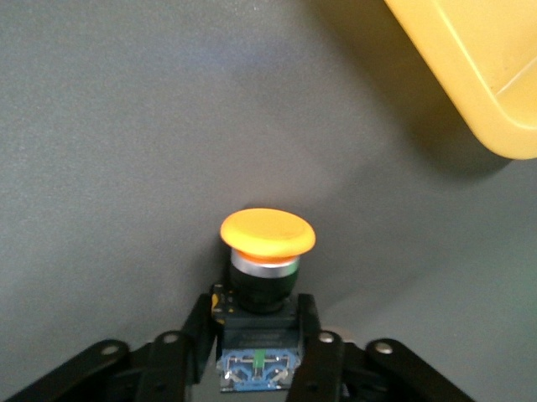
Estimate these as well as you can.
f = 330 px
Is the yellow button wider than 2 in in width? Nope.
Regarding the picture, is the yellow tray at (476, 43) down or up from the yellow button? up
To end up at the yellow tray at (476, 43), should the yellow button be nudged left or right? right
